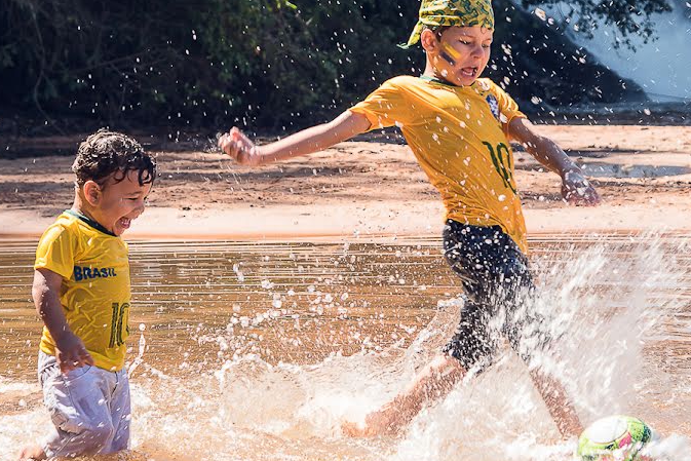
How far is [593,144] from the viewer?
3527 centimetres

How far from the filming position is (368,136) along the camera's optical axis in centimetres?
3814

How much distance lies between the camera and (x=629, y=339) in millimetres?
11243

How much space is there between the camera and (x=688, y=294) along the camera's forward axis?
15.1 metres

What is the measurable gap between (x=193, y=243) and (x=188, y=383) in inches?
374

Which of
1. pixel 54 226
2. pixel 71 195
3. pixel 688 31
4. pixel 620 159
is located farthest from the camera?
pixel 688 31

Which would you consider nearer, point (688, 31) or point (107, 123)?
point (107, 123)

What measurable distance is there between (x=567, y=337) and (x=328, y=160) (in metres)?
21.6

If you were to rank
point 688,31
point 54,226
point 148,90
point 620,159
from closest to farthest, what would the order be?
point 54,226
point 620,159
point 148,90
point 688,31

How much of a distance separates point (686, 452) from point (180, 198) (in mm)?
17816

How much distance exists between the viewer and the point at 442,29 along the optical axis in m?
8.96

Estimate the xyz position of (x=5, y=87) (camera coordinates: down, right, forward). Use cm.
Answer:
(-239, -570, 4098)

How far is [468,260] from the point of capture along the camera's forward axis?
8.75 m

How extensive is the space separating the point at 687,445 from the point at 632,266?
9.14 meters

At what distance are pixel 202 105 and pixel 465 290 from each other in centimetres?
3111

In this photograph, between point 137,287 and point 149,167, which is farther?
point 137,287

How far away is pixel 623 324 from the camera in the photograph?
39.3ft

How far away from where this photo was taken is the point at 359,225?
22.6 m

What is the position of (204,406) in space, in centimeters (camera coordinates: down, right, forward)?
(75, -60, 1035)

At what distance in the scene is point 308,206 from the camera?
24726 mm

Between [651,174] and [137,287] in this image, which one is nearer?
[137,287]

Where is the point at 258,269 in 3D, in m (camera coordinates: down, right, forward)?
(0.27, -0.61, 17.00)

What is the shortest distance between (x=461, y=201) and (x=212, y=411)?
1913 mm
